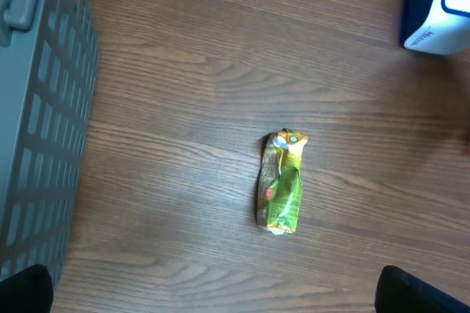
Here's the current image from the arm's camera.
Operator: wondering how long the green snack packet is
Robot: I'd guess 137 mm.
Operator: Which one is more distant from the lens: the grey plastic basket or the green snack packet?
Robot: Farther: the green snack packet
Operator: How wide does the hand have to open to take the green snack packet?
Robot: Close to 56 mm.
